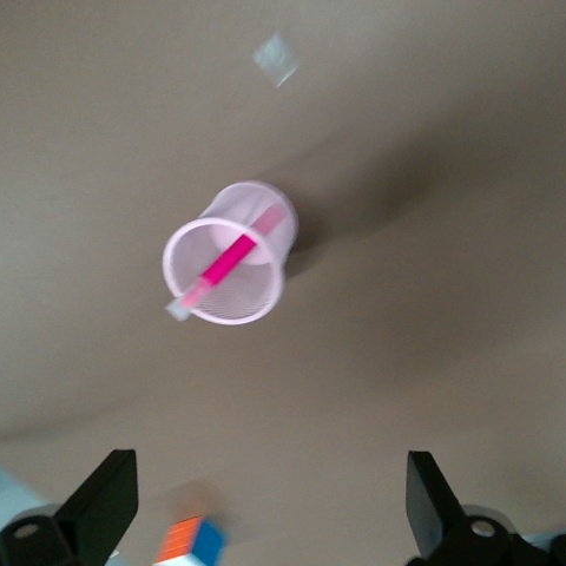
Q1. What does the small pale scrap seen at x=274, y=58 measure across?
A1. 3.0 centimeters

Q2. From where this photo was taken, how far away is the pink marker?
A2. 35.0 centimeters

Q3. Let me check the distance from the small pale scrap seen at x=274, y=58 to the pink marker seen at x=183, y=307.
A3. 20.0 centimeters

